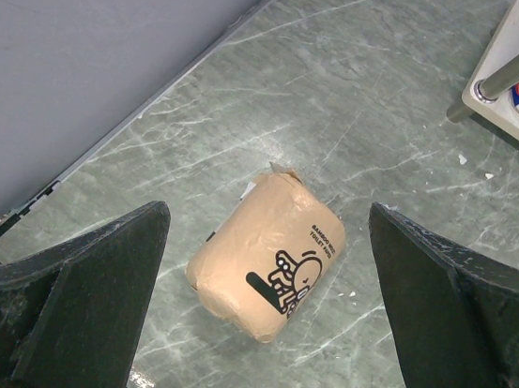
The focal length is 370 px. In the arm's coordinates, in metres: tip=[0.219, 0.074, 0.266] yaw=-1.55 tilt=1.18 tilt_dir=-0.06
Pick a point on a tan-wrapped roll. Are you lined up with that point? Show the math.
Tan-wrapped roll: at (252, 273)
Going straight down, the gripper lands at: (253, 245)
Gap right in the image ≈ 0.000 m
Gap up in the image ≈ -0.021 m
Image right, in the arm's axes = (cos(yaw), sin(yaw)) = (cos(-1.55), sin(-1.55)) = (0.021, -1.000)
Image up, in the arm's axes = (-sin(yaw), cos(yaw)) = (1.000, 0.021)
Move = gap right × image right + gap up × image up = 0.000 × (0.021, -1.000) + (-0.021) × (1.000, 0.021) = (-0.021, 0.000) m
Goal = tip + move = (0.219, 0.074) + (-0.021, 0.000) = (0.198, 0.074) m
Length of the move = √((-0.021)² + 0.000²) = 0.021 m
Lined up (within 0.02 m)? 0.021 ≥ 0.02, so no
